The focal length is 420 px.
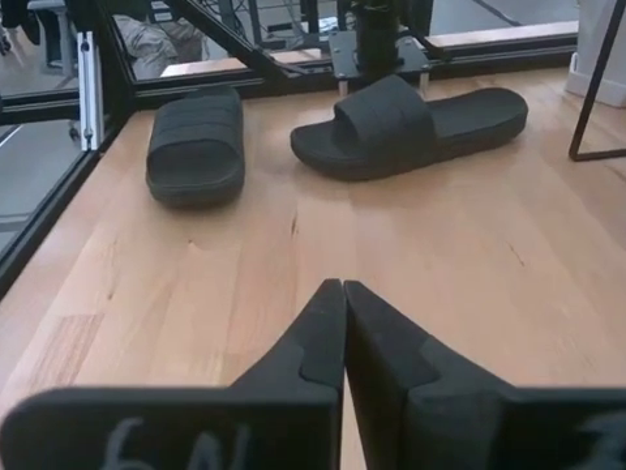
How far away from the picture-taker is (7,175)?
6.873 feet

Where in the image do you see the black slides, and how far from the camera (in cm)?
[197,145], 39.0 cm

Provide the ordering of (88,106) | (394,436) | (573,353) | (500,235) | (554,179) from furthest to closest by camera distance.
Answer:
(88,106) → (554,179) → (500,235) → (573,353) → (394,436)

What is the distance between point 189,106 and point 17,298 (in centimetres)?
23.1

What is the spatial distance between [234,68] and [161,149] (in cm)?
28.6

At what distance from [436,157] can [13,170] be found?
240.0 centimetres

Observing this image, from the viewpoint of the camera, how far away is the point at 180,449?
0.120 feet

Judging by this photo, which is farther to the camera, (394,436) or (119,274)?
(119,274)

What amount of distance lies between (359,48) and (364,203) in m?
0.282

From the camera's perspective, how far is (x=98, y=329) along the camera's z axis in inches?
11.62

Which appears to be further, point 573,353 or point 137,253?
point 137,253

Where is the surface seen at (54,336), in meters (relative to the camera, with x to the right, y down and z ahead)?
(-0.182, 0.071, 0.294)

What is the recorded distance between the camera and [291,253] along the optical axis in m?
0.337

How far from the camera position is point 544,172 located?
0.385m

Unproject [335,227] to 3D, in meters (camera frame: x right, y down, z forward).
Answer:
(0.019, -0.006, 0.356)

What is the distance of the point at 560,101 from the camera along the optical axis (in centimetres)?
48.9

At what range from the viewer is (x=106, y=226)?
1.272 ft

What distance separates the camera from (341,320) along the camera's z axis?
8.1 centimetres
